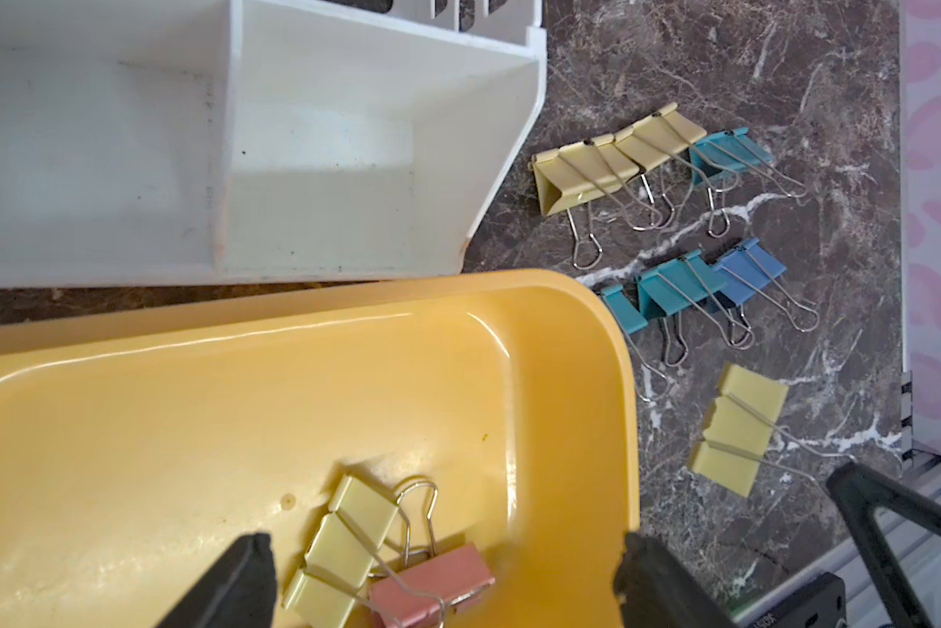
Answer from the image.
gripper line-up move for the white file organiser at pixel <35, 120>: 115 millimetres left; 55 millimetres up
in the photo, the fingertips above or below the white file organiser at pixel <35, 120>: below
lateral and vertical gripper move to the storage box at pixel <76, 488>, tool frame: 121 millimetres left; 51 millimetres down
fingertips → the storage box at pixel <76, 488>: 145 millimetres
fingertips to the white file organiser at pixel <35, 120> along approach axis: 87 millimetres
